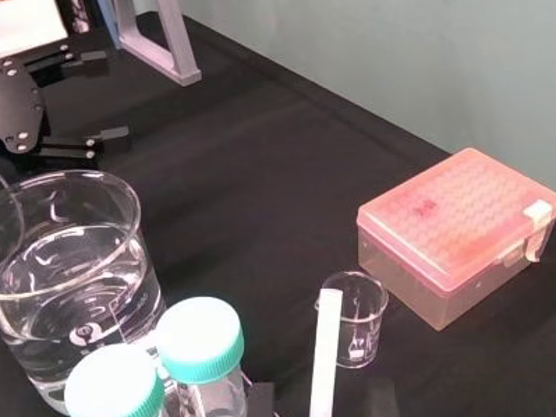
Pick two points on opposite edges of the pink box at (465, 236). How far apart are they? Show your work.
Actual size ≈ 9.3 cm
Edge pixels: (420, 174), (500, 285)
Size in pixels = sqrt((500 - 420)^2 + (285 - 174)^2) = 137 px
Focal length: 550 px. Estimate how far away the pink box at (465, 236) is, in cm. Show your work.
Distance from the camera = focal length * actual size / size in pixels = 550 * 9.3 / 137 = 37.3 cm
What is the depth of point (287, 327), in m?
0.37
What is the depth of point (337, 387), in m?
0.33
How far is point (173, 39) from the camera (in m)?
0.61
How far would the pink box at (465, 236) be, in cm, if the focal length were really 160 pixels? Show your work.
Distance from the camera = focal length * actual size / size in pixels = 160 * 9.3 / 137 = 10.9 cm
